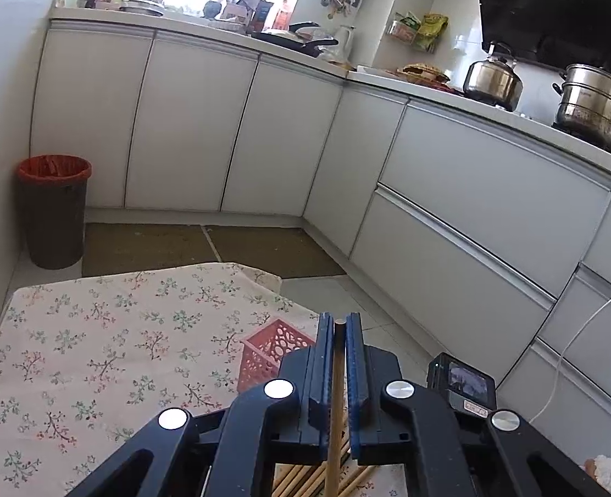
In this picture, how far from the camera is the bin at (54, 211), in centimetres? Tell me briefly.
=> The depth of the bin at (54, 211) is 75.3 cm.
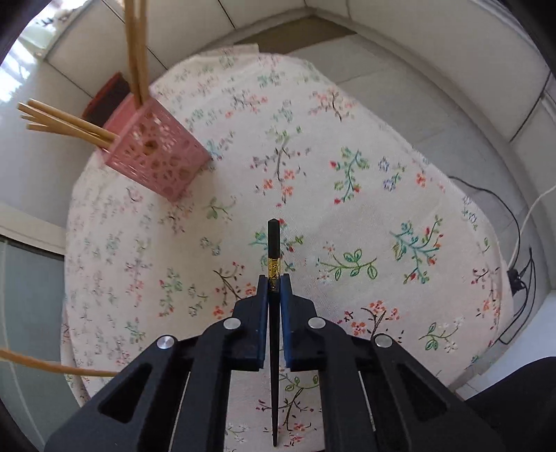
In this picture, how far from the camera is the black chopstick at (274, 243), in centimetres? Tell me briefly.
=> The depth of the black chopstick at (274, 243) is 12.0 cm.
